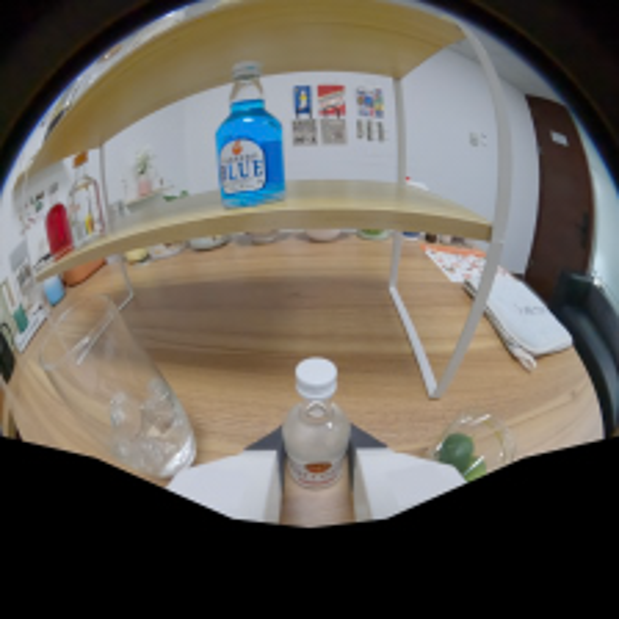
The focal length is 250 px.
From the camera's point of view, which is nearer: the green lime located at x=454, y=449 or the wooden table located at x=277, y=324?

the green lime

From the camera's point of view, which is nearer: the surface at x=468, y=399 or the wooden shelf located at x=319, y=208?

the wooden shelf located at x=319, y=208

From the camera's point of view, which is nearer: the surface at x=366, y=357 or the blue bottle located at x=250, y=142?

the blue bottle located at x=250, y=142

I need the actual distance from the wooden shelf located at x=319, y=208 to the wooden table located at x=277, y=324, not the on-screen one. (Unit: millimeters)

202 millimeters

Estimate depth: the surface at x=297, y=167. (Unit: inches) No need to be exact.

63 inches

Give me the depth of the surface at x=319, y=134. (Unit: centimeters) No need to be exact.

144 centimeters

